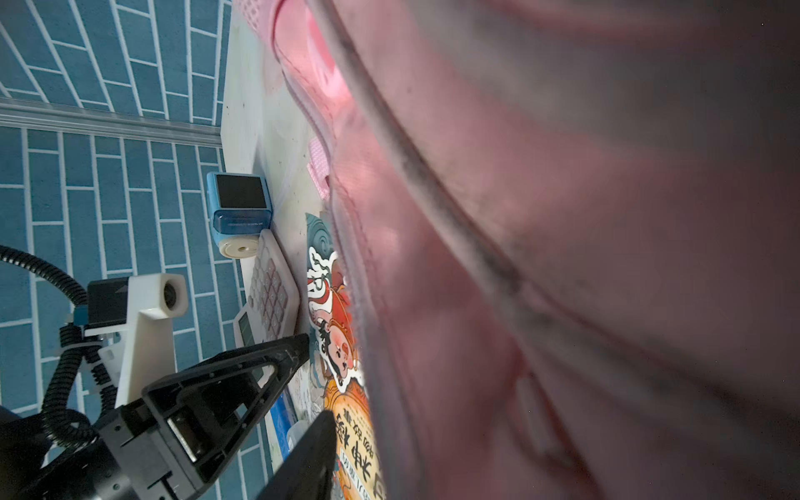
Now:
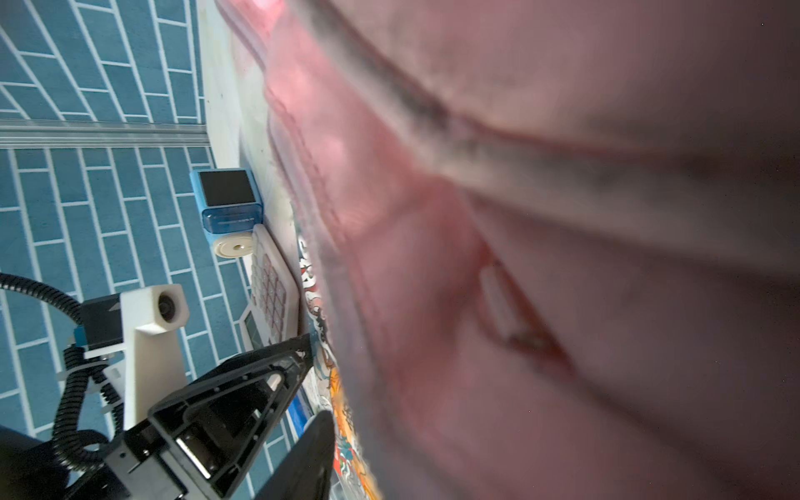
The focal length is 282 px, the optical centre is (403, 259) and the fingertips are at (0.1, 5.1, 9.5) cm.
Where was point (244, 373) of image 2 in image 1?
[239, 361]
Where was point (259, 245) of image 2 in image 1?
[265, 249]
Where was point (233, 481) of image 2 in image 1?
[218, 467]
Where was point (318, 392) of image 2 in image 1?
[308, 398]
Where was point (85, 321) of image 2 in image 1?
[90, 300]
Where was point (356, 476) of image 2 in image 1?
[340, 488]
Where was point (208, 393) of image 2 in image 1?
[202, 378]
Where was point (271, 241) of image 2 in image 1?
[277, 246]
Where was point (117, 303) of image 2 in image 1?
[125, 286]
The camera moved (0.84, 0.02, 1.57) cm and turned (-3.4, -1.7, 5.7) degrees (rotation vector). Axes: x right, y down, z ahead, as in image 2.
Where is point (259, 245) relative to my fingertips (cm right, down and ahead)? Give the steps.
Same point in image 1: (265, 249)
Lens distortion: small
Without the rotation = (265, 249) rotated by (3.4, 1.7, -5.7) degrees = (274, 246)
Shift in x = 274 - 259 = 15 px
Pixels from centre = 274 - 403 = -129 px
Depth = (focal length × move right - pixels from centre × move ahead) / shift = (282 × 0.84 - (-129) × 1.57) / 15 = (236.88 - (-202.53)) / 15 = 439.41 / 15 = 29.3 cm
Right of the camera ≈ -15.1 cm
Down from the camera ≈ -1.3 cm
From the fingertips = (right, down, depth) - fingertips = (-15.1, -1.3, 29.3) - (0.1, 5.1, 9.5) = (-15.2, -6.4, 19.8) cm
Is that point where the fingertips would close? no
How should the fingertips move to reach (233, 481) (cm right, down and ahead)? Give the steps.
Same point in image 1: (218, 467)
Lens distortion: small, but non-square pixels can throw off triangulation
Estimated depth ≈ 18.9 cm
Right of the camera ≈ -11.5 cm
Down from the camera ≈ 13.9 cm
From the fingertips = (right, down, depth) - fingertips = (-11.5, 13.9, 18.9) - (0.1, 5.1, 9.5) = (-11.6, 8.8, 9.4) cm
Is that point where the fingertips would close? no
